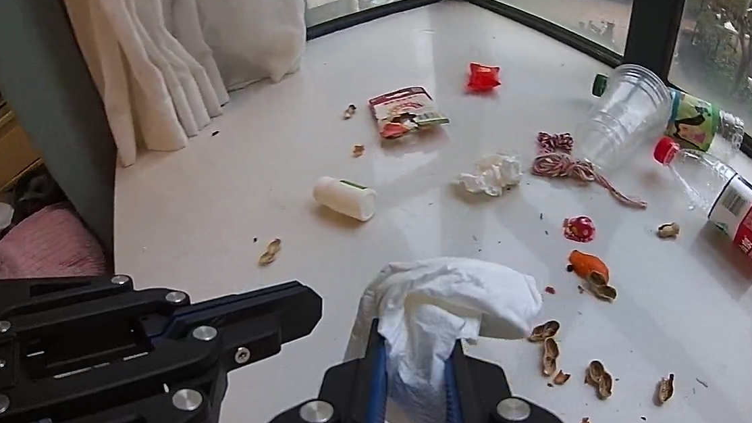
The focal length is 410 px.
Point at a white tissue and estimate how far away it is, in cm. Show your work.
Position in the image: (495, 171)
Opposite edges: (468, 191), (518, 158)
Apparent size = √((518 - 468)² + (191 - 158)²) = 60 px
Real size ≈ 6.3 cm
Depth = focal length × real size / apparent size = 410 × 6.3 / 60 = 43.0 cm
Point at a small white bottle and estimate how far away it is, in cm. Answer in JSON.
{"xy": [341, 196], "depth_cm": 40.5}
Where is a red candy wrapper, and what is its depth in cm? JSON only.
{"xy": [480, 77], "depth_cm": 56.0}
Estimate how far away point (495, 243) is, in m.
0.386
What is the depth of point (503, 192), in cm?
42.9
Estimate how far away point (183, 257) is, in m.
0.404
